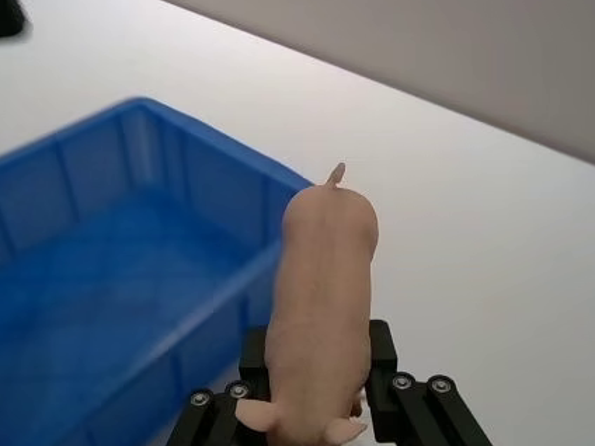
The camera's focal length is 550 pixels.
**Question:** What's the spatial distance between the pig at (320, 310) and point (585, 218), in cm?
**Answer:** 33.9

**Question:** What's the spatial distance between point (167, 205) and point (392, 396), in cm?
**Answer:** 28.6

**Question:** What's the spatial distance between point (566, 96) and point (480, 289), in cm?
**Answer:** 21.0

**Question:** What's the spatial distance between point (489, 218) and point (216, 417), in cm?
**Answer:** 32.2

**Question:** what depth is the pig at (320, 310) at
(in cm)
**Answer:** 15.5

